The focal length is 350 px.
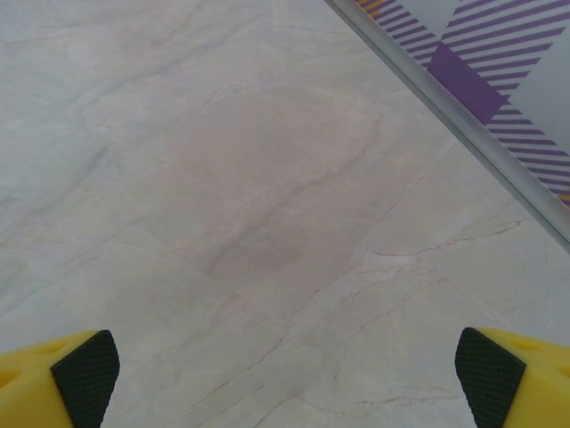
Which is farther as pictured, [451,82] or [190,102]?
[451,82]

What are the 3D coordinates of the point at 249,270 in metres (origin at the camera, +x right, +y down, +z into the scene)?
(-0.019, 0.035, 0.220)

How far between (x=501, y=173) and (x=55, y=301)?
31.7 centimetres

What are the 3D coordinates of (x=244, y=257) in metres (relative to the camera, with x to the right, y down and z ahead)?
(-0.023, 0.027, 0.223)

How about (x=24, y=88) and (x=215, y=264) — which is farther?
(x=24, y=88)

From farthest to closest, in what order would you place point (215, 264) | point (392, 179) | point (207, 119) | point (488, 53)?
1. point (488, 53)
2. point (207, 119)
3. point (392, 179)
4. point (215, 264)

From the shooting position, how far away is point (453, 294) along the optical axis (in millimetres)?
214

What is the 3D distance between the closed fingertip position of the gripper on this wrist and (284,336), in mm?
116

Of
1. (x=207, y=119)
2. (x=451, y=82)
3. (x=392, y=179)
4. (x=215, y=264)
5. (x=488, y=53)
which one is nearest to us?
(x=215, y=264)

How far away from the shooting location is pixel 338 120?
27.2 centimetres

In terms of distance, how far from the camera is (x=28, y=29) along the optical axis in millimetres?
316

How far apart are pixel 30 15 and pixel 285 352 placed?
37.6 centimetres

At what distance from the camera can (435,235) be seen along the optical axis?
231 mm

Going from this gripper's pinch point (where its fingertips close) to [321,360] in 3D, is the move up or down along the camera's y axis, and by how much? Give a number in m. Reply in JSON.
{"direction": "down", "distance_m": 0.047}

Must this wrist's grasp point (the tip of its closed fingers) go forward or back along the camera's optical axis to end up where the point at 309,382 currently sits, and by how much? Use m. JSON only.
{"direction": "forward", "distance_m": 0.099}

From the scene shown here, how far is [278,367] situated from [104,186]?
0.17 metres

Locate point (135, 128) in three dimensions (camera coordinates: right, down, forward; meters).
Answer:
(-0.111, -0.066, 0.268)

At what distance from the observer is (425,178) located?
25.0 cm

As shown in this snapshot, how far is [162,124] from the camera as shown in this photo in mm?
270

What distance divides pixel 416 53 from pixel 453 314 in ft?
0.91

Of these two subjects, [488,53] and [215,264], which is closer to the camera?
[215,264]

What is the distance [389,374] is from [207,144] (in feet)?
0.64

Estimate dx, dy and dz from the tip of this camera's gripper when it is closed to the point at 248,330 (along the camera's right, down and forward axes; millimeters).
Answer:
(-21, 32, 111)

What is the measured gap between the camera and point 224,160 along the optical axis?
25.6cm

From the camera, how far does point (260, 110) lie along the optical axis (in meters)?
0.28

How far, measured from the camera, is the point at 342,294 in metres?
0.21

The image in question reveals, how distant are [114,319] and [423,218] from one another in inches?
8.13
